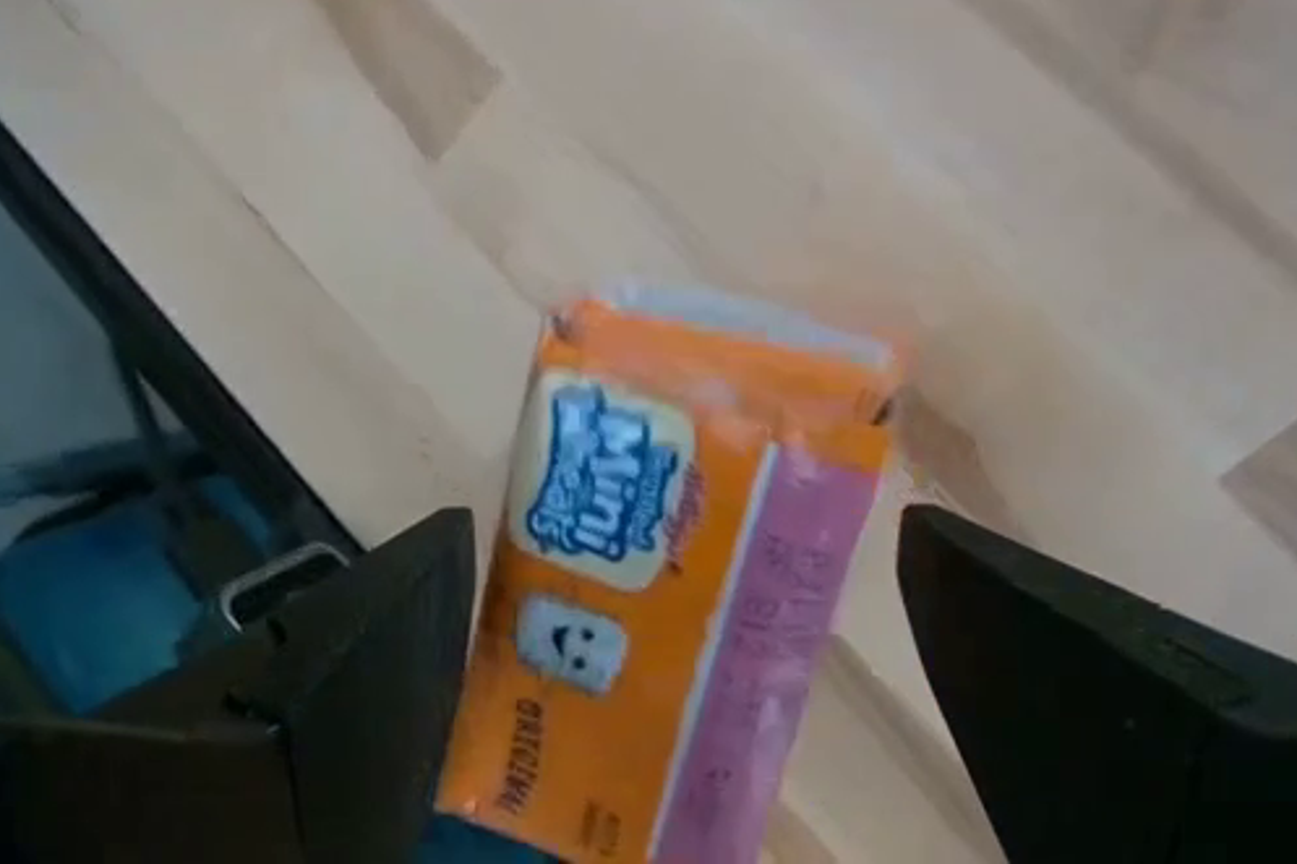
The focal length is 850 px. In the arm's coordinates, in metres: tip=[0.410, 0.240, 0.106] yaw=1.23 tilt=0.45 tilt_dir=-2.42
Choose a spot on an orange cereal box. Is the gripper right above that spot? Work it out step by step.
Orange cereal box: pixel (669, 612)
Going straight down, the gripper lands at: (698, 541)
Gap right in the picture ≈ 0.000 m
Gap up in the picture ≈ -0.004 m
Picture right, in the arm's axes = (cos(yaw), sin(yaw)) = (cos(1.23), sin(1.23)) = (0.334, 0.942)
Picture up, in the arm's axes = (-sin(yaw), cos(yaw)) = (-0.942, 0.334)
Move = gap right · picture right + gap up · picture up = 0.000 · (0.334, 0.942) + (-0.004) · (-0.942, 0.334) = (0.004, -0.001) m
New position = tip + move = (0.410, 0.240) + (0.004, -0.001) = (0.414, 0.239) m
Length of the move = √(0.004² + (-0.001)²) = 0.004 m
Lined up (within 0.02 m)? 0.004 < 0.02, so yes
